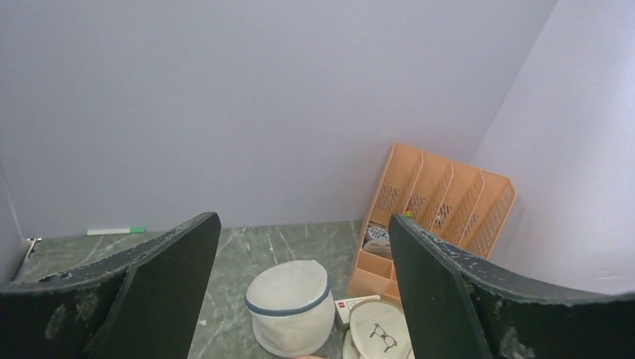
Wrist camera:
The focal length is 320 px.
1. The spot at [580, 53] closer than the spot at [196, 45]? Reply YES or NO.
NO.
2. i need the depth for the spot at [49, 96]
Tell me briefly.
581 millimetres or so.
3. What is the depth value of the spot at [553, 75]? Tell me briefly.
Looks like 808 millimetres.
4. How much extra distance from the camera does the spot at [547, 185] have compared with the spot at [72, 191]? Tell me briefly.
Around 139 millimetres deeper.
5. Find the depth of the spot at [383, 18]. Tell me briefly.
698 millimetres or so.
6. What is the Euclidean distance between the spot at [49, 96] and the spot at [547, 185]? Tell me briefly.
~1119 millimetres
